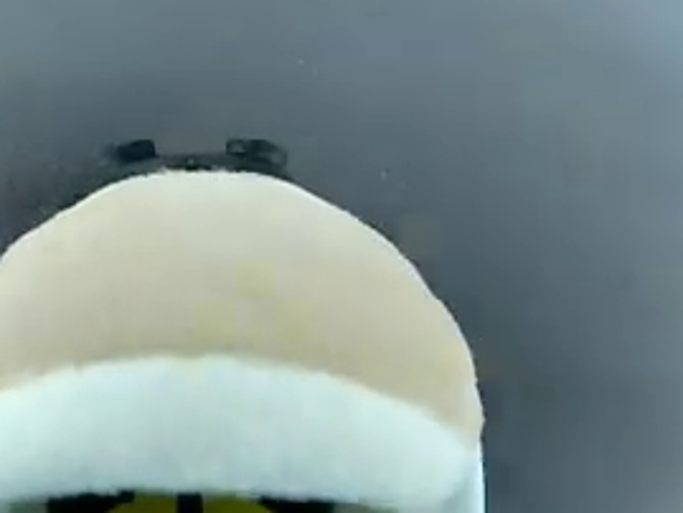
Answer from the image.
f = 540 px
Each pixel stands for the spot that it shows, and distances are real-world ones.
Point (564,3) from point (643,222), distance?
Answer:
It's about 9.0 centimetres.
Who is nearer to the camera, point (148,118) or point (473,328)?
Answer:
The closer one is point (148,118).
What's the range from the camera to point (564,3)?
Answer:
It's about 19.1 centimetres away.
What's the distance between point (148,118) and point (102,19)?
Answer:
My estimate is 3.7 centimetres.
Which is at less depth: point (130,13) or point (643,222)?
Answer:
Point (130,13), I think.
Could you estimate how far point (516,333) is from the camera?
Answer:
16.9 centimetres from the camera.
